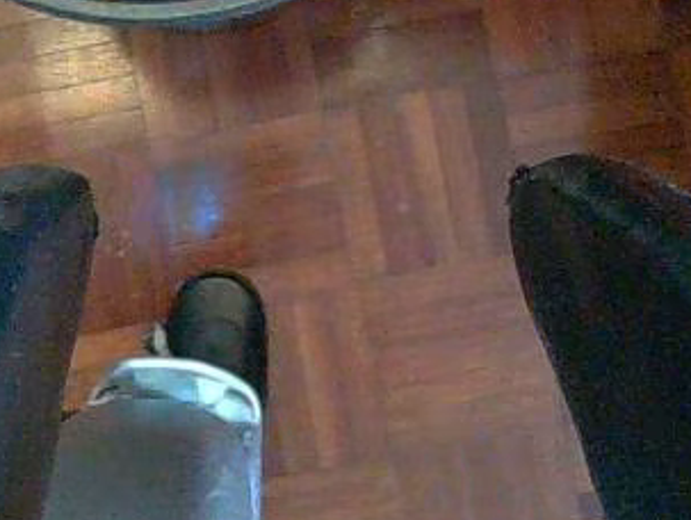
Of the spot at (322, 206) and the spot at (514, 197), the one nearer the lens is the spot at (514, 197).
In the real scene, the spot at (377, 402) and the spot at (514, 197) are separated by 0.554 metres, point to point.
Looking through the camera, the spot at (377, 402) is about 0.651 metres away.
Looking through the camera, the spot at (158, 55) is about 0.613 metres away.
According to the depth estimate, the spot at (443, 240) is 0.639 metres from the camera.
